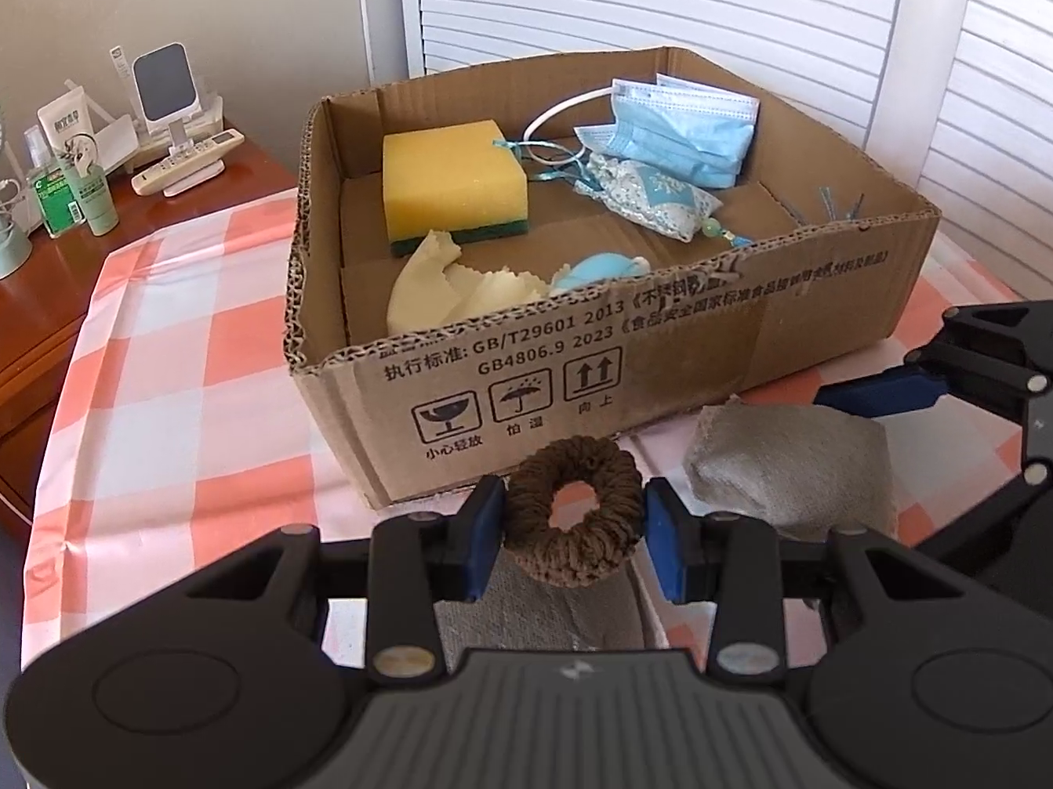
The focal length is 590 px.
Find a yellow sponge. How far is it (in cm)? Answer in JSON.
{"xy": [445, 180], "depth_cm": 26.7}
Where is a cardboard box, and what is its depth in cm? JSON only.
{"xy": [427, 410], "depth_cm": 16.9}
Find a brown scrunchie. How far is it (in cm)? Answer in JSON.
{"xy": [567, 559], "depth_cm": 12.4}
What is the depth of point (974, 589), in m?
0.064
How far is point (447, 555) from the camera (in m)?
0.095
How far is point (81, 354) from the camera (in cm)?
25.2
